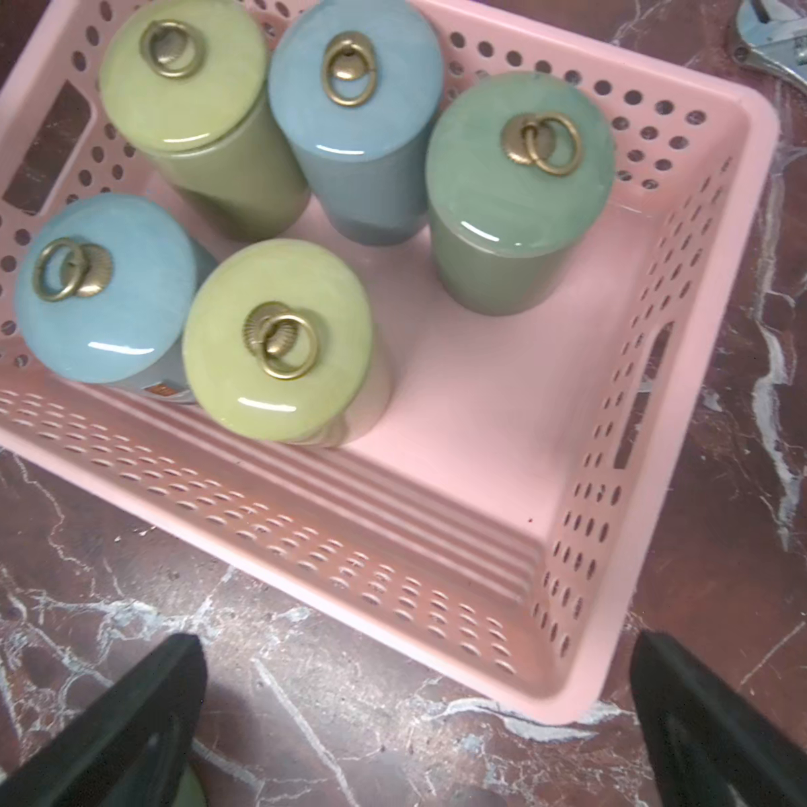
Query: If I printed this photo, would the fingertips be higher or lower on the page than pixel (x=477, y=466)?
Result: lower
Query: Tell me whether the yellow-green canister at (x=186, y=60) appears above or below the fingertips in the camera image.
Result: above
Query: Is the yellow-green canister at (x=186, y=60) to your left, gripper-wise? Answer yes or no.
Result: yes
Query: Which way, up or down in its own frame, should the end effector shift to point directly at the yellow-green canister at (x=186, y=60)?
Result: up
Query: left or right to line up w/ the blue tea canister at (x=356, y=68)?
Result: left
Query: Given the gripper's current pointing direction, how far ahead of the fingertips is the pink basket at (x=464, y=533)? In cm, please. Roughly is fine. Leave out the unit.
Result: 13
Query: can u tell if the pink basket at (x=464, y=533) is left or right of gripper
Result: right
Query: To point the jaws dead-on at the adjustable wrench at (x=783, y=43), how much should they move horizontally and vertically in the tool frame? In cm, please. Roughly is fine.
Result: 22 right, 14 up
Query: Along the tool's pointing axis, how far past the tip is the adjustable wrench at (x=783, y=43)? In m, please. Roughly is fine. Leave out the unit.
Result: 0.27
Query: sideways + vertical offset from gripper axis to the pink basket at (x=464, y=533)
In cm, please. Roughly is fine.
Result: 3 right, 9 down
